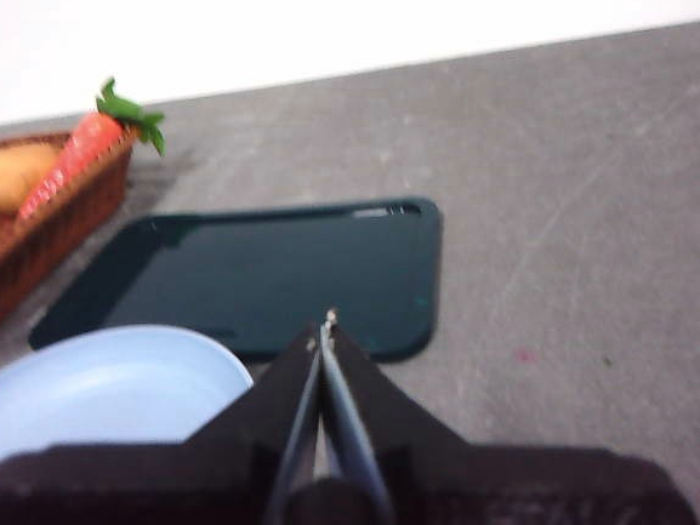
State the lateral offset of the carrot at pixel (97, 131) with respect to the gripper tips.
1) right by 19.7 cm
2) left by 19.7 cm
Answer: 2)
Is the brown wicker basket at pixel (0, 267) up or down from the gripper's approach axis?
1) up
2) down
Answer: 2)
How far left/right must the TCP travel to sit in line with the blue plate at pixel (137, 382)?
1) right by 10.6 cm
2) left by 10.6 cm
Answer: 2)
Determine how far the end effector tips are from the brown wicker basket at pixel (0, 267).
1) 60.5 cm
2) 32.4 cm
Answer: 2)
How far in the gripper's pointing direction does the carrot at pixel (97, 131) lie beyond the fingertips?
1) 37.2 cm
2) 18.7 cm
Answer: 1)
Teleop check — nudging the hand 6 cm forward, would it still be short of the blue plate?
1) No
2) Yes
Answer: 2)
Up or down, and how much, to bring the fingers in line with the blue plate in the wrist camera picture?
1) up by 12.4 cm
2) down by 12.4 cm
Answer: 2)
